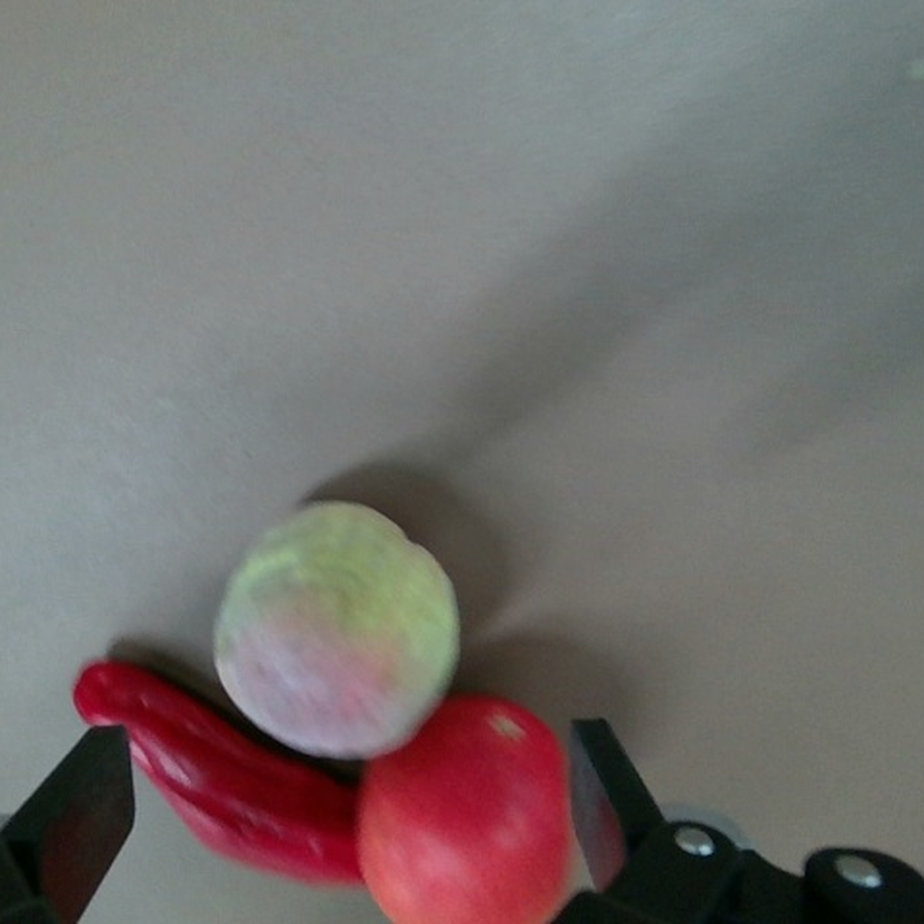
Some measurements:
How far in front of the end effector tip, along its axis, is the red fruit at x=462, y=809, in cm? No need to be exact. It's 5 centimetres.
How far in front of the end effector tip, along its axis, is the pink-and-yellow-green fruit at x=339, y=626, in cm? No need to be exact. It's 5 centimetres.
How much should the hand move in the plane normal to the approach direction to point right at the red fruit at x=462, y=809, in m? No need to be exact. Move the gripper 0.03 metres to the right and 0.05 metres down.
